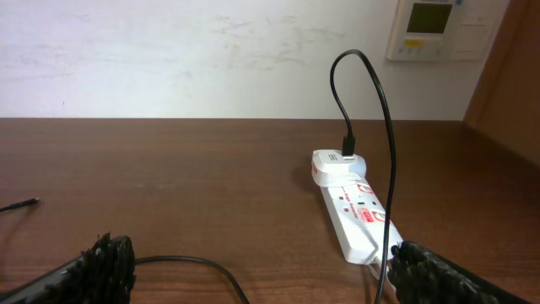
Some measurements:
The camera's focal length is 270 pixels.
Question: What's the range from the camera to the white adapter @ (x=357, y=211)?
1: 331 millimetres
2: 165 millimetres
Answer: 1

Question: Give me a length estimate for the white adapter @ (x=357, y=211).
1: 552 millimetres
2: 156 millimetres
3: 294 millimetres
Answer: 2

